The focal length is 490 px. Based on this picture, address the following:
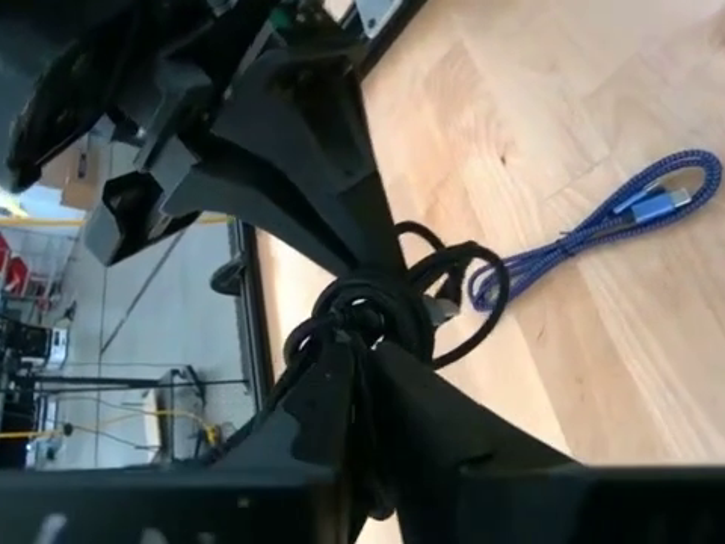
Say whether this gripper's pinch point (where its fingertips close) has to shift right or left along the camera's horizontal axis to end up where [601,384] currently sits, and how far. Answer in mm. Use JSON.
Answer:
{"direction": "right", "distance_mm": 126}

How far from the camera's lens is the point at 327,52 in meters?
0.143

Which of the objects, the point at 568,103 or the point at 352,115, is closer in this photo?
the point at 352,115

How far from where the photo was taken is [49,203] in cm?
546.4

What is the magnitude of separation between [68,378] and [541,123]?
2889 millimetres

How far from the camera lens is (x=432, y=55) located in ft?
1.347

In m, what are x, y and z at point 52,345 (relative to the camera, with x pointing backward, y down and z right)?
(-4.873, 0.770, -3.263)

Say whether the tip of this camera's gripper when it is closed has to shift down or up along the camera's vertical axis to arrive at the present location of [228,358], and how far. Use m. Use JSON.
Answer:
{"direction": "down", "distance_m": 0.432}

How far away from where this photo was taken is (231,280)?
61.1cm

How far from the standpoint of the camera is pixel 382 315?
0.133 meters

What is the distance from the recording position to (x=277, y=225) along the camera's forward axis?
157 millimetres

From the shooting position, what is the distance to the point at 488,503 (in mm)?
53

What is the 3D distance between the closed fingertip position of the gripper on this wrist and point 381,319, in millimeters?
24

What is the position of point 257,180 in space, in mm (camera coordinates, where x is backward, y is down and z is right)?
(-155, -29, -34)

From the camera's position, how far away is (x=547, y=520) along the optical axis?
41 mm

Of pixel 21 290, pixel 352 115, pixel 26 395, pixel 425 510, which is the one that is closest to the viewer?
pixel 425 510

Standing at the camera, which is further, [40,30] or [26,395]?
[26,395]

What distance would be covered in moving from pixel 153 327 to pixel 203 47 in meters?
3.761

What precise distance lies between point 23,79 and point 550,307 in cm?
28.1

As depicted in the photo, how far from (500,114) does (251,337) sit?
35.9 cm

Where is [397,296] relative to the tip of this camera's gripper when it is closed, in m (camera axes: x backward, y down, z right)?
(-0.024, -0.013, 0.007)

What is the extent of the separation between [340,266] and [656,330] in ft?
0.608

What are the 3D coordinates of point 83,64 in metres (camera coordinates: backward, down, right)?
(-0.109, -0.048, -0.065)

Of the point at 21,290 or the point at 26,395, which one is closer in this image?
the point at 26,395

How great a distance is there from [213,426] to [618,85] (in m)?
2.565

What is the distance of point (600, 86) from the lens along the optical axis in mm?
295

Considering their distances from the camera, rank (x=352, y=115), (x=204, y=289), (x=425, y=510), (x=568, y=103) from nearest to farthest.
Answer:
(x=425, y=510) → (x=352, y=115) → (x=568, y=103) → (x=204, y=289)
